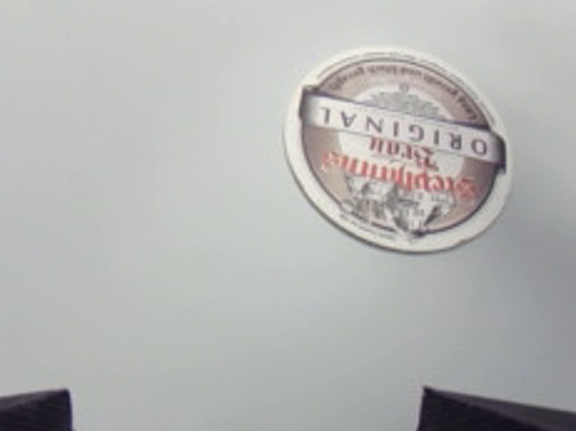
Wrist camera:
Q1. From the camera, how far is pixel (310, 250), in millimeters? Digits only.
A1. 215

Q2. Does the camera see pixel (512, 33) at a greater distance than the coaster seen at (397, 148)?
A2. yes

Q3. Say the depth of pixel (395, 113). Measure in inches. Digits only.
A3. 9.6

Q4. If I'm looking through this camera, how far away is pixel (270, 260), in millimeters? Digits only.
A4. 211

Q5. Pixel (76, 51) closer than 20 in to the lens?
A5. yes

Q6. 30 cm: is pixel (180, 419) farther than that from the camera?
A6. no

